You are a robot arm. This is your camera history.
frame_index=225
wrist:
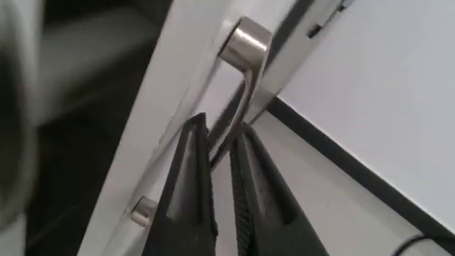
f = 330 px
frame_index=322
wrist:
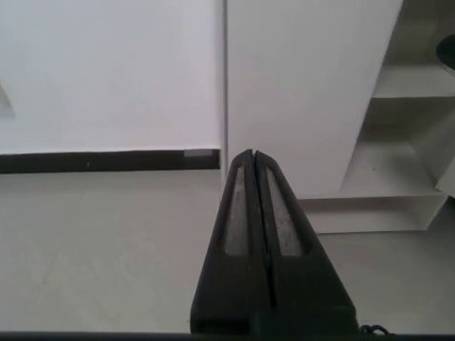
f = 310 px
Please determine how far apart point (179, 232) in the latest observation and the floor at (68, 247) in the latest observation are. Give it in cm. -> 27.9 centimeters.
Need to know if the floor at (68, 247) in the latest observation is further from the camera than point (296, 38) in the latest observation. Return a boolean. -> True
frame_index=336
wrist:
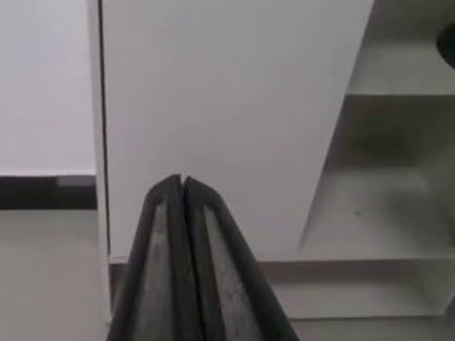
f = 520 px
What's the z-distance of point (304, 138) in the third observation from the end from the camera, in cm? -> 93.3 centimeters.
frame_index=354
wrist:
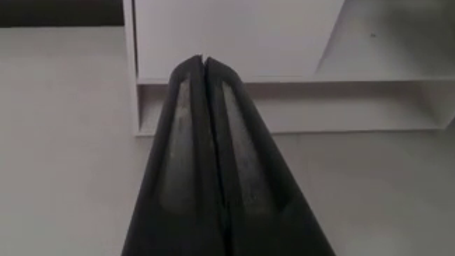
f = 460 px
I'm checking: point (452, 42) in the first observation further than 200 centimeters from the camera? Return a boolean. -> False
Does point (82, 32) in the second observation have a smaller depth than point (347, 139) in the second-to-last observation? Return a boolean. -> True
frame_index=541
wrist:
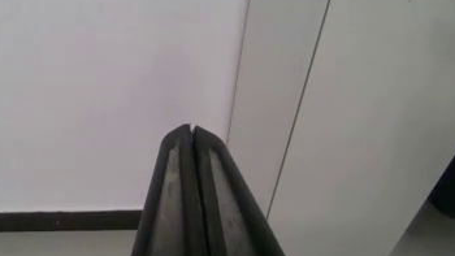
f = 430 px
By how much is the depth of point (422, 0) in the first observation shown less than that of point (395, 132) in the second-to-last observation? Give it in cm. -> 14.9 centimeters.
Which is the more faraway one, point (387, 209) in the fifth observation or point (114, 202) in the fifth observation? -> Point (114, 202) in the fifth observation.
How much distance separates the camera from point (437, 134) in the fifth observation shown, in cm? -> 66.4 centimeters.
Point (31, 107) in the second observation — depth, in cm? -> 82.0 centimeters.
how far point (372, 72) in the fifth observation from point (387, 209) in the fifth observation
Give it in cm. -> 30.6 centimeters.
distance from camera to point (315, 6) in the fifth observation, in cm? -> 50.3 centimeters.
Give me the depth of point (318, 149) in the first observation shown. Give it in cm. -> 93.0 centimeters.
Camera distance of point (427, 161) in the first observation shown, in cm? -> 84.5 centimeters.
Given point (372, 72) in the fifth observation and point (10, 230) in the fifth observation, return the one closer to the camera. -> Point (372, 72) in the fifth observation.
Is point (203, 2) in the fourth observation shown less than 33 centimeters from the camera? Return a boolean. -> False
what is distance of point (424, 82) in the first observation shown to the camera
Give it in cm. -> 76.5 centimeters.
